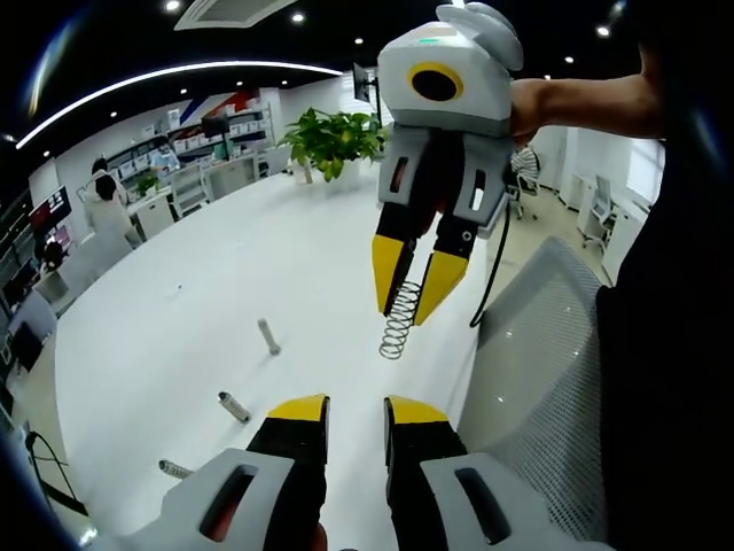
**Question:** Which one is farther, camera-wise: the point at x=212, y=388 or the point at x=343, y=173?
**Answer:** point at x=343, y=173

**Question:** If I'm looking through this camera, how far away is the point at x=195, y=288 (cm)? Number only.
**Answer:** 43.7

**Question:** Compared with the point at x=193, y=193, is the point at x=553, y=206 farther from the camera? Answer yes or no.
**Answer:** Yes.

**Question:** The point at x=247, y=285 — depth (cm)? Number only.
**Answer:** 43.6

**Question:** camera to the point at x=466, y=110 distance pls
In cm, please. Number only.
**Answer:** 9.9

